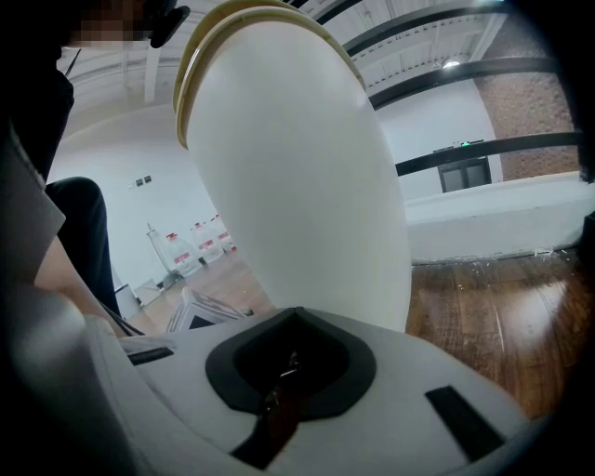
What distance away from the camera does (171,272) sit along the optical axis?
1.470 metres

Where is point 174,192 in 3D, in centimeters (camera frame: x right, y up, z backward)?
(-178.9, 64.2, -161.5)

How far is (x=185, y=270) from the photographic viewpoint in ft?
4.989

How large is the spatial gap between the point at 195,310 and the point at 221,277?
3.132ft

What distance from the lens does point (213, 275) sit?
3.391 ft

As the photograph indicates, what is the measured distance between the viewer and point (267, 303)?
0.439 m

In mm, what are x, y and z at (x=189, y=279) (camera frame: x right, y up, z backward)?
(-1209, -474, -1314)

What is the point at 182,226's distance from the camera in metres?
1.657

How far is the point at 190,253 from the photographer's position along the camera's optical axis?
5.312ft

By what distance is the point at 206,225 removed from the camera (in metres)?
1.854

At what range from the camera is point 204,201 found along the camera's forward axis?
1891 mm

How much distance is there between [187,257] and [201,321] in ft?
6.650

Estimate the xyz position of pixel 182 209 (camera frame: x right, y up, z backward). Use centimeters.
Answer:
(-164.8, 39.4, -168.0)

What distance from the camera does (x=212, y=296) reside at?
25.99 inches
